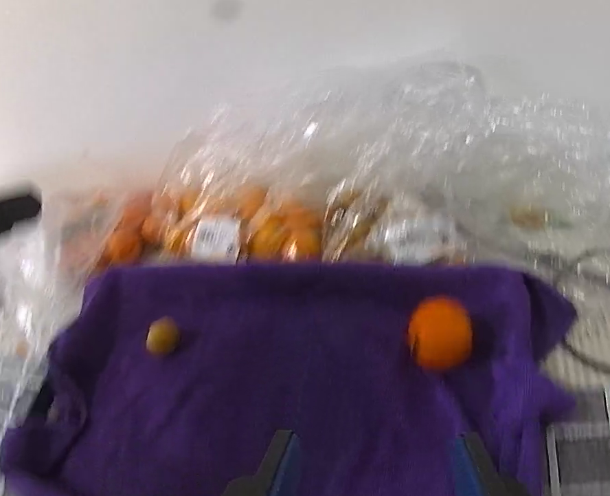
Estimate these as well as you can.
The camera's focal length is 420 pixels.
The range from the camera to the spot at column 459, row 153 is 31.9 centimetres.
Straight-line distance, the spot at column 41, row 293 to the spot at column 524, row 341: 41.6 centimetres.
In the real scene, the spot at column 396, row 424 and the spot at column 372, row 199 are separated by 18.7 centimetres, point to point.
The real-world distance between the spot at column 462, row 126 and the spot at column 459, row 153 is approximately 2.4 centimetres.
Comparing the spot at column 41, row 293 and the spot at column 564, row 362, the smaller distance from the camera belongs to the spot at column 564, row 362.
